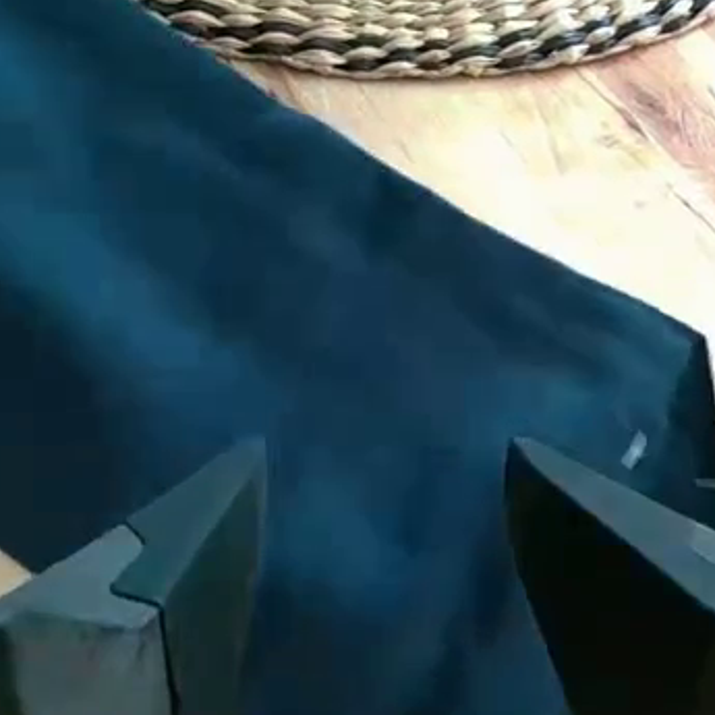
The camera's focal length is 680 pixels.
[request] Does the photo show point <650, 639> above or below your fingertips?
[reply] below
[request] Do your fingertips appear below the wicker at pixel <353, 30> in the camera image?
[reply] yes
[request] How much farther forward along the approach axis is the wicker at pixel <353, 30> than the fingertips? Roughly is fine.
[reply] 12cm
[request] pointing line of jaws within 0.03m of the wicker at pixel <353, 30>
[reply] no
